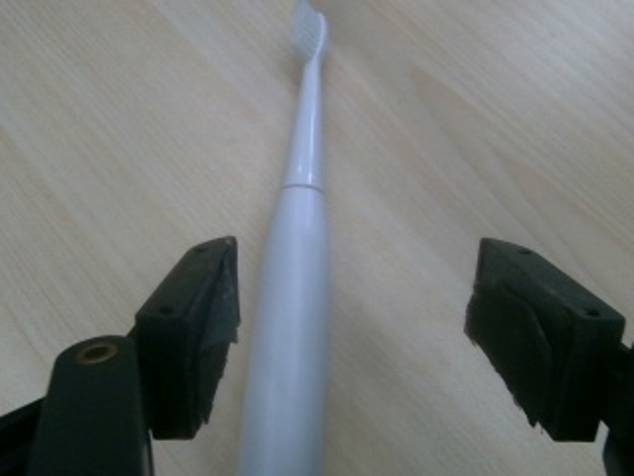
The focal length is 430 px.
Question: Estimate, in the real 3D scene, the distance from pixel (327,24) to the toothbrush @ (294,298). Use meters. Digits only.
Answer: 0.127

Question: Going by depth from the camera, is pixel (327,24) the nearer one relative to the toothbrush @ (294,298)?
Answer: No

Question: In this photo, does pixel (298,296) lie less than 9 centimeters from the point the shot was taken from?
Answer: No

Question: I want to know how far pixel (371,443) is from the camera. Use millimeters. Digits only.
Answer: 146

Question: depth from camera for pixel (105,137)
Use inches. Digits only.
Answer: 6.8

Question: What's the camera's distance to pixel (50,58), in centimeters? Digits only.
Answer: 18.1

